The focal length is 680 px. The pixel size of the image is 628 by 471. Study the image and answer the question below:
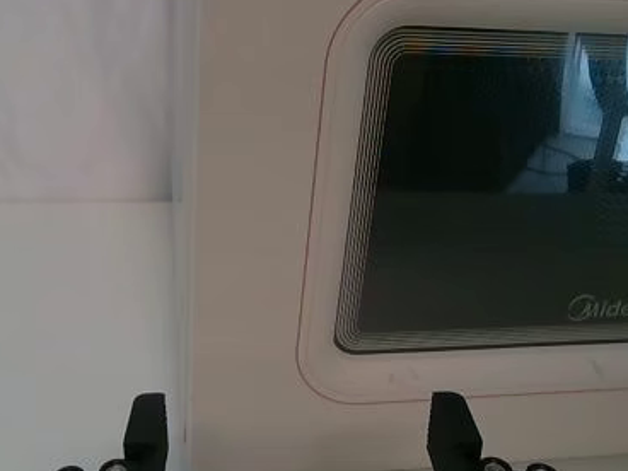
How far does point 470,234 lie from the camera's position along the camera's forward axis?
9.93 inches

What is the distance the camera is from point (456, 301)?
26.7 centimetres

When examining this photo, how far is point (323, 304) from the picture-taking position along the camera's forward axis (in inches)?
9.81

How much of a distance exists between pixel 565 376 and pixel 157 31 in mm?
352

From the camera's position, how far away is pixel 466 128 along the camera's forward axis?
22.9 cm

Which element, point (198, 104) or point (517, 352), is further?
point (517, 352)

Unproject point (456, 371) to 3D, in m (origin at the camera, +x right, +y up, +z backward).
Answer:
(0.057, -0.054, -0.282)

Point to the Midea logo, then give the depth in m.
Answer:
(604,311), 0.287 m

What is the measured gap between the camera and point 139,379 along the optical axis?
36.5 cm

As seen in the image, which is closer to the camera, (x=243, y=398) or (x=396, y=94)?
(x=396, y=94)

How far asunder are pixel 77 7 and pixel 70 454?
0.30 metres

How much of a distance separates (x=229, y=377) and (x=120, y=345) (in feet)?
0.50

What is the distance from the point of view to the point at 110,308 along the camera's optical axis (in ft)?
1.36

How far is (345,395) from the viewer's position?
0.28 meters

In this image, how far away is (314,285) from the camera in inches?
9.60

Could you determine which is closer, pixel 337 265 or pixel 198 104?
pixel 198 104

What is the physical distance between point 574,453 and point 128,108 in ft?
1.22

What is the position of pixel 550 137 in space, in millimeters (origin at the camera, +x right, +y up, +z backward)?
(81, 34, -239)
